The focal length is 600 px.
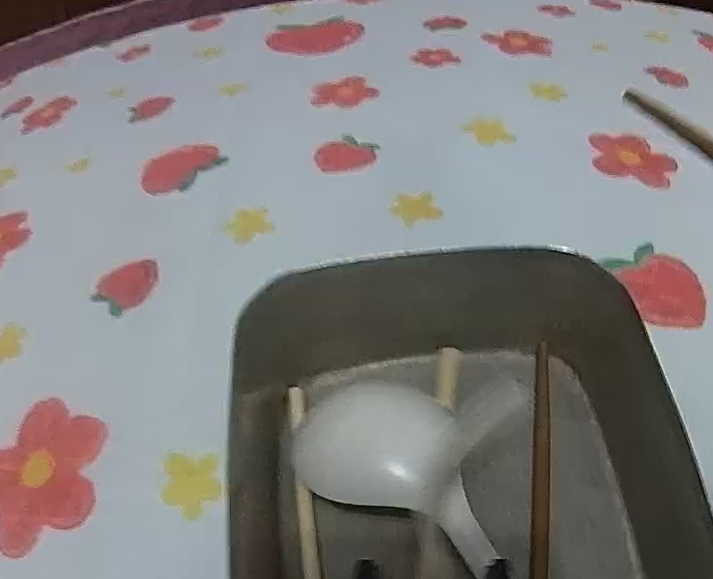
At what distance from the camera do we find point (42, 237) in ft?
1.047

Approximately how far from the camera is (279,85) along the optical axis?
40.4cm

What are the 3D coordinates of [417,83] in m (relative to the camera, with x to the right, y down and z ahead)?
(0.037, -0.141, 0.387)

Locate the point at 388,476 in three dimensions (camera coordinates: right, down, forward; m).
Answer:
(0.009, 0.055, 0.171)

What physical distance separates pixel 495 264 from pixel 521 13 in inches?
15.64

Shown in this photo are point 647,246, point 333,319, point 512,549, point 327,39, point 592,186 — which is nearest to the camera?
point 512,549

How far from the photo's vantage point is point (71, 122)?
421 mm

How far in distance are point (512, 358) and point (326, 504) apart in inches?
3.49

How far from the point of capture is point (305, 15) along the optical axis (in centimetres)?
50.6

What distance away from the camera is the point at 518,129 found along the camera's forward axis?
0.339 m

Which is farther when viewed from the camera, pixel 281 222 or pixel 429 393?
pixel 281 222

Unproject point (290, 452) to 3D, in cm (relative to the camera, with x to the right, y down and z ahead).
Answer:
(-2.4, 5.6, 20.0)

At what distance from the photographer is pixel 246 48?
1.519 feet

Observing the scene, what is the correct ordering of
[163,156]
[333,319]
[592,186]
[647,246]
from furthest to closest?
[163,156], [592,186], [647,246], [333,319]

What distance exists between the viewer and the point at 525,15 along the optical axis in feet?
1.575

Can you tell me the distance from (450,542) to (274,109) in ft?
0.977

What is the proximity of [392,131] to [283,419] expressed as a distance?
0.659ft

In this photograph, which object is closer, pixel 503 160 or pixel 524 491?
pixel 524 491

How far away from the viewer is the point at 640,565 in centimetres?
16.0

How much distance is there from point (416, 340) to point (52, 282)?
0.656 feet

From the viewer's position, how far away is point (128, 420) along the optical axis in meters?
0.223

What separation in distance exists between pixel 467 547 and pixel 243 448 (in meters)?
0.072

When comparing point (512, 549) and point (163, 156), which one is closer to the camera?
point (512, 549)
